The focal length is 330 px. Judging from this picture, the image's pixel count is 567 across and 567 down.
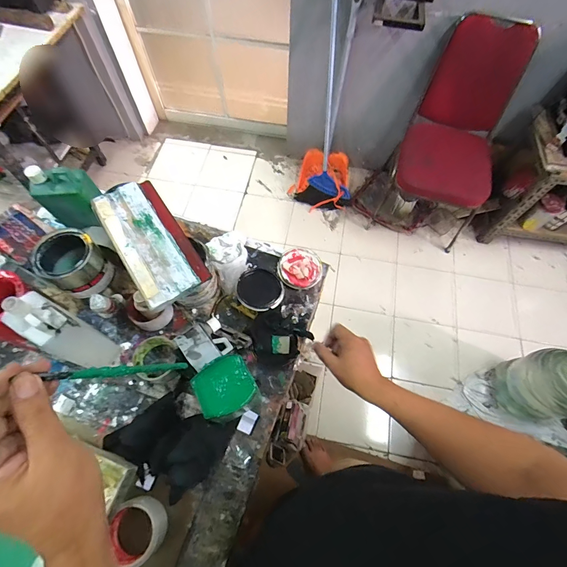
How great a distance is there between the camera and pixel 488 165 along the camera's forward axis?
1390 millimetres

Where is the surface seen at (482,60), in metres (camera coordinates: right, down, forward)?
(0.806, -0.901, 1.307)

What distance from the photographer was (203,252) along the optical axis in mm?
635

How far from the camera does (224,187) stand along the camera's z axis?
79.76 inches

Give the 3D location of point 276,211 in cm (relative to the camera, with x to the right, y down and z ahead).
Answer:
(-4.2, -42.4, 190.3)

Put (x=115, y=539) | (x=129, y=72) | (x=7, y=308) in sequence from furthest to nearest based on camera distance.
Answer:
1. (x=129, y=72)
2. (x=115, y=539)
3. (x=7, y=308)

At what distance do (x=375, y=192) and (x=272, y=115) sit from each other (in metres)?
0.81

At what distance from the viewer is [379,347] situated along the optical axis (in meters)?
1.66

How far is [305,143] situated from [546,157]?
1161mm

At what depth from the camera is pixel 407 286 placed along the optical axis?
1.65m

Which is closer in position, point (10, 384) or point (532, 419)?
point (10, 384)

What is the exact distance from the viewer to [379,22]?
4.272ft

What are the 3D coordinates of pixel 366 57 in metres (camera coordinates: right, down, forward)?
(0.374, -1.015, 1.453)

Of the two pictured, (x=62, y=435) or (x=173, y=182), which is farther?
(x=173, y=182)

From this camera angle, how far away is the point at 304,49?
1491mm

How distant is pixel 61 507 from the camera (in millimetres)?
229

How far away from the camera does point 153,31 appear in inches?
69.35

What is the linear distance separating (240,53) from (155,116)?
74.0 cm

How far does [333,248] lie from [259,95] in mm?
1038

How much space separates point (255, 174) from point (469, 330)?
59.30 inches

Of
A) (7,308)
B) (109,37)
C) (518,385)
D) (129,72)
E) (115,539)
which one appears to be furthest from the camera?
(129,72)

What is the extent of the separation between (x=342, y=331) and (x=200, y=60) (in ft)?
6.45

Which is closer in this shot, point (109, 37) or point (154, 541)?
point (154, 541)
